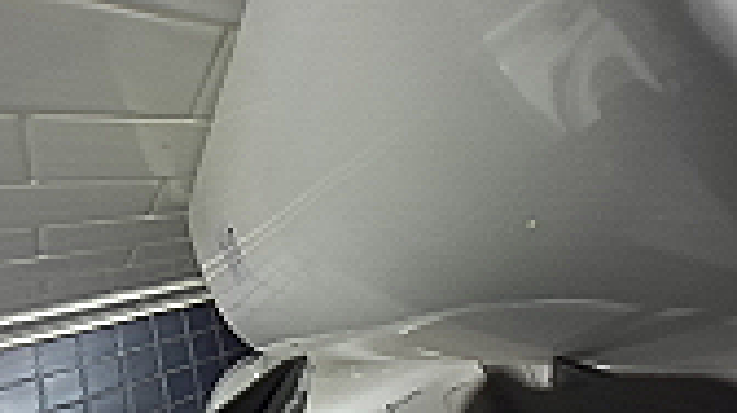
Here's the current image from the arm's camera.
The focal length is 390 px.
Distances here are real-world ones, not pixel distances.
Report the point-to-point distance between point [32, 384] and point [168, 72]. Estimated: 23 in.
Report the point-to-point distance between point [111, 353] and point [37, 340]. Estimated: 4 in.
Report the point-to-point distance between point [173, 129] and point [138, 116]. Estimated: 1 in.
From where this photo was taken, how far away is point [32, 384]? Maybe 22 in.
Is point [138, 116] out past 20 in from the camera? Write 1 for yes and 0 for no. 0
Depth estimate for point [168, 72], please. Depth: 9 in.
